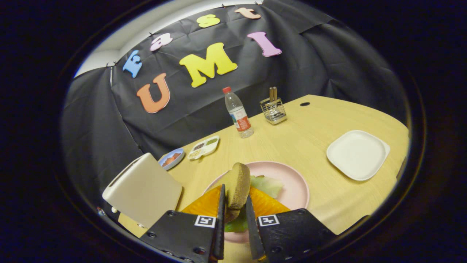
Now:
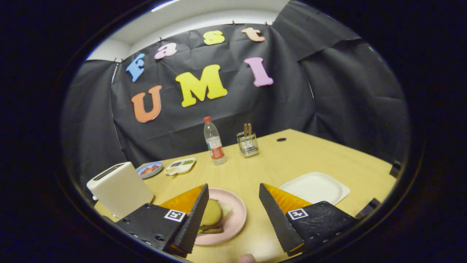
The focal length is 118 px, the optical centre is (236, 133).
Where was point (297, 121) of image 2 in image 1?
[313, 87]
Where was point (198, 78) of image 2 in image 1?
[203, 57]
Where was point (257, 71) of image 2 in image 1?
[262, 43]
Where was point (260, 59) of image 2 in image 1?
[263, 33]
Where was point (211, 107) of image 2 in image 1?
[224, 83]
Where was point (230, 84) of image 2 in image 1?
[239, 58]
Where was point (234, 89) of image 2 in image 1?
[244, 62]
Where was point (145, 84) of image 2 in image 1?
[147, 76]
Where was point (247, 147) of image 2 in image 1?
[274, 114]
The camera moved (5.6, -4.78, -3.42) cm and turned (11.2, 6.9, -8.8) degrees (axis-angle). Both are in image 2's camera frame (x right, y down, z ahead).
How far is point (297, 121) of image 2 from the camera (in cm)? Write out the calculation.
In image 1: (313, 87)
Lens distortion: too large to triangulate
Depth by eye: about 89.2 cm
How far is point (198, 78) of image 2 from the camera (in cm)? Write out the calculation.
In image 1: (203, 57)
Lens distortion: too large to triangulate
Depth by eye: about 78.4 cm
